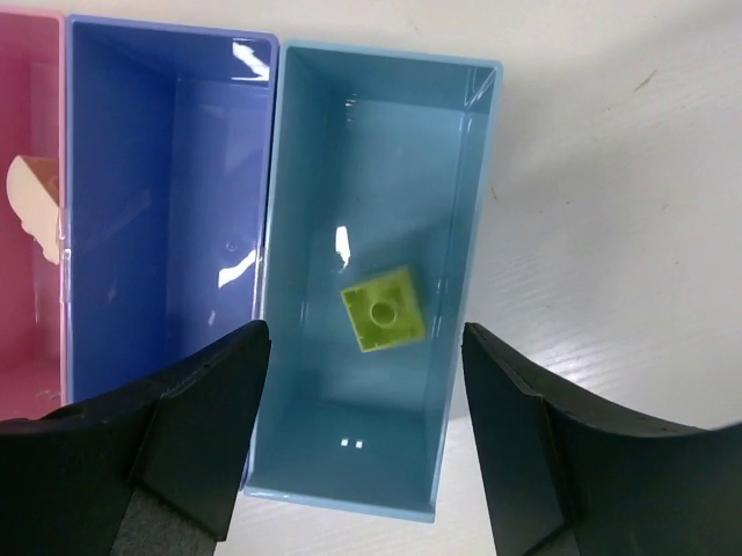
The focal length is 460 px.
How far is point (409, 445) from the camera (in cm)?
21.5
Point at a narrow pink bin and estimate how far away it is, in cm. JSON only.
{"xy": [31, 41], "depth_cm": 18.6}
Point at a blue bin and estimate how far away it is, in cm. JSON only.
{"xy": [383, 141], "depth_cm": 22.0}
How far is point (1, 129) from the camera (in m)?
0.21
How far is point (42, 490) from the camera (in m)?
0.05
